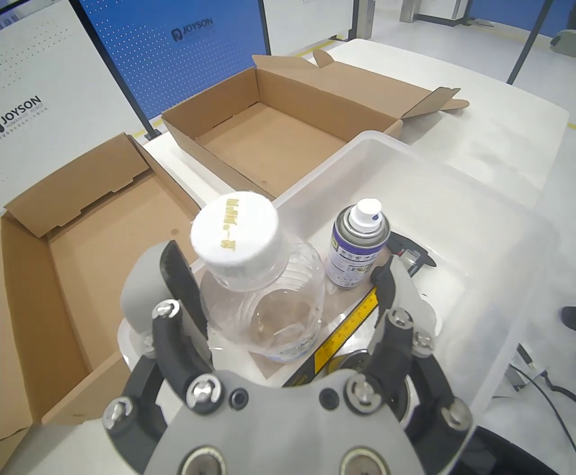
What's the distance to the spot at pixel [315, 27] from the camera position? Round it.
around 236 cm

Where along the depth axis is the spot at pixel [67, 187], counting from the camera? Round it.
around 31 cm

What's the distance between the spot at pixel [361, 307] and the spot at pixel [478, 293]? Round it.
around 13 cm

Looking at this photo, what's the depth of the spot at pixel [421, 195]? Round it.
around 23 cm

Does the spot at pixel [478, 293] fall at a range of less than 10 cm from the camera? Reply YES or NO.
NO

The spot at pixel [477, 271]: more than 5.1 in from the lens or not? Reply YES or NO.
YES

